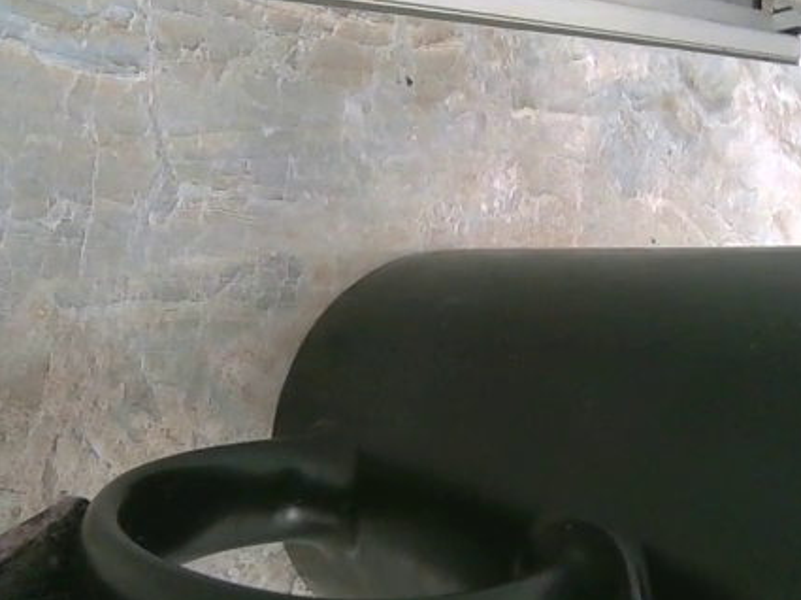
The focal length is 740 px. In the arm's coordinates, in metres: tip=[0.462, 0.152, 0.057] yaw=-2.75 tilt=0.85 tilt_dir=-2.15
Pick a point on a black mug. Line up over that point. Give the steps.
Black mug: pixel (639, 391)
Spot straight below the gripper: (456, 535)
Offset right in the image ≈ 0.009 m
Offset up in the image ≈ 0.021 m
Image right, in the arm's axes = (cos(yaw), sin(yaw)) = (cos(-2.75), sin(-2.75)) = (-0.924, -0.382)
Image up, in the arm's axes = (-sin(yaw), cos(yaw)) = (0.382, -0.924)
Move = offset right · image right + offset up · image up = 0.009 · (-0.924, -0.382) + 0.021 · (0.382, -0.924) = (0.000, -0.023) m
New position = tip + move = (0.462, 0.152) + (0.000, -0.023) = (0.462, 0.129) m
Distance to move = √(0.000² + (-0.023)²) = 0.023 m
Lined up before the move (within 0.02 m)? 0.023 ≥ 0.02, so no
